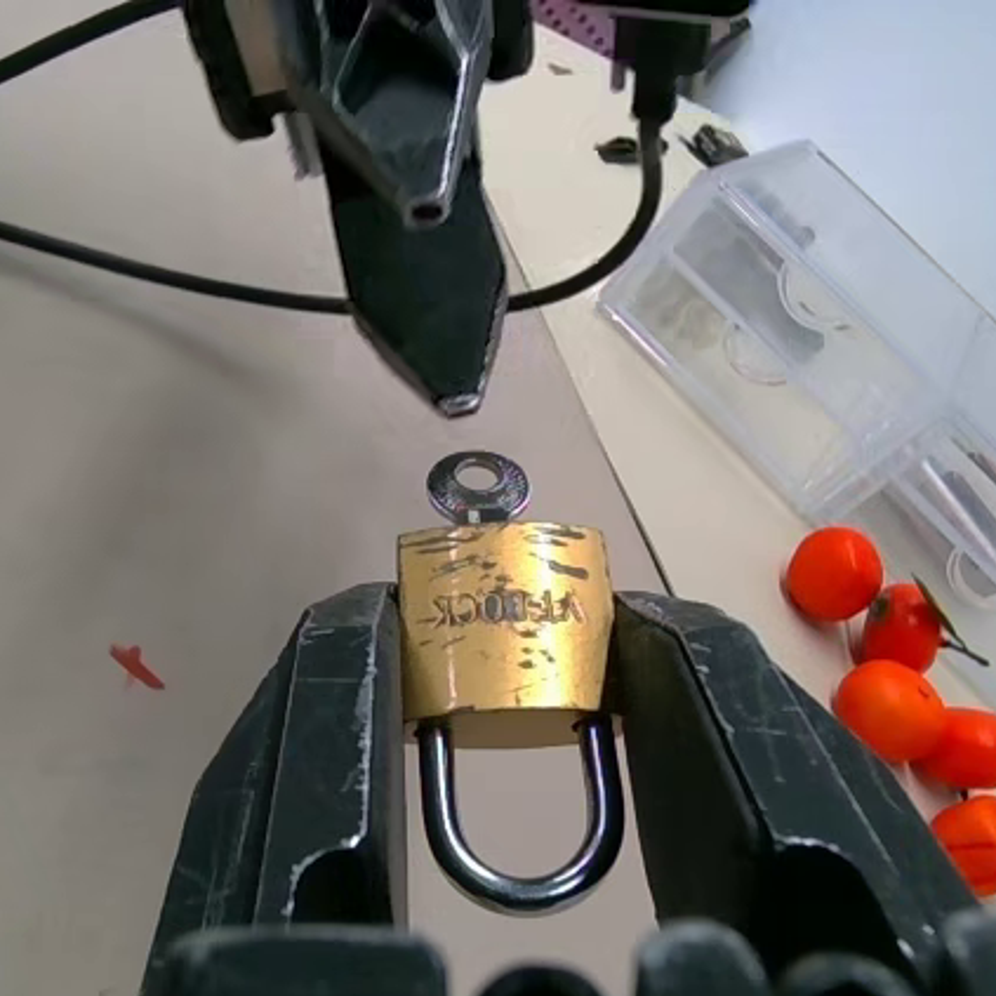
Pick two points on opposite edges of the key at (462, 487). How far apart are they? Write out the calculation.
Physical size: about 1.2 cm
Endpoints: (427, 487), (528, 487)
Size in pixels = 528 - 427 = 101 px
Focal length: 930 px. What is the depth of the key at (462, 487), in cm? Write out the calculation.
Distance from the camera = focal length * physical size / size in pixels = 930 * 1.2 / 101 = 11.0 cm
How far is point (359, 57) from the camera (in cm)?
13.6
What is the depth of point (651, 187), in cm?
26.3
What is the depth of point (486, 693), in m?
0.089
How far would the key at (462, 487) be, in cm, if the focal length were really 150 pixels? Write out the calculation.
Distance from the camera = focal length * physical size / size in pixels = 150 * 1.2 / 101 = 1.8 cm
